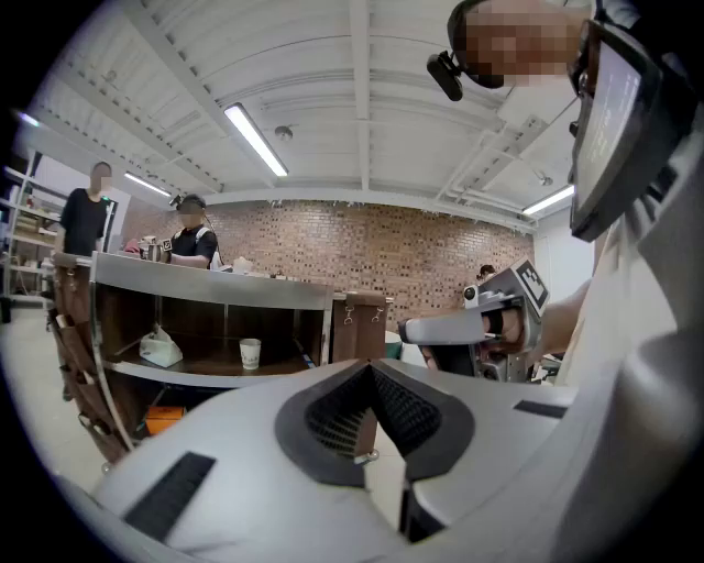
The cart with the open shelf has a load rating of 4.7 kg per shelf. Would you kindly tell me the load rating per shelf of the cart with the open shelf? The cart's load rating is 4.7 kg per shelf.
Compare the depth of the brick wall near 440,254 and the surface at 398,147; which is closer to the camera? surface at 398,147
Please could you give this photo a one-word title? Workshop
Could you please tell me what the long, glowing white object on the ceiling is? It is a ceiling light fixture.
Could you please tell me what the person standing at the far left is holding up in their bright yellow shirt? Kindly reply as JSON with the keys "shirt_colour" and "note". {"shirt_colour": "black", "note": "The shirt of the person at the far left is dark, not bright yellow, and no object can be clearly seen held up."}
